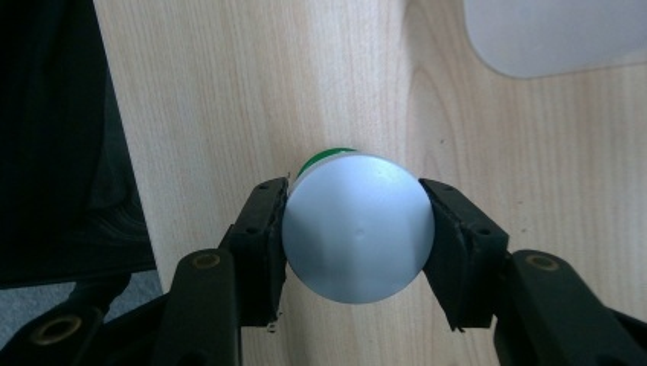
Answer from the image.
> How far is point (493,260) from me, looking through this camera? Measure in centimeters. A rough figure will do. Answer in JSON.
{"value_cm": 7}
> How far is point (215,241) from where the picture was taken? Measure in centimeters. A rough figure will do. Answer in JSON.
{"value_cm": 15}
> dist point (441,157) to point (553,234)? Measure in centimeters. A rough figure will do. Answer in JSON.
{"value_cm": 7}
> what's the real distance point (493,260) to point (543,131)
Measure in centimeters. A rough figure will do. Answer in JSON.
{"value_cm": 11}
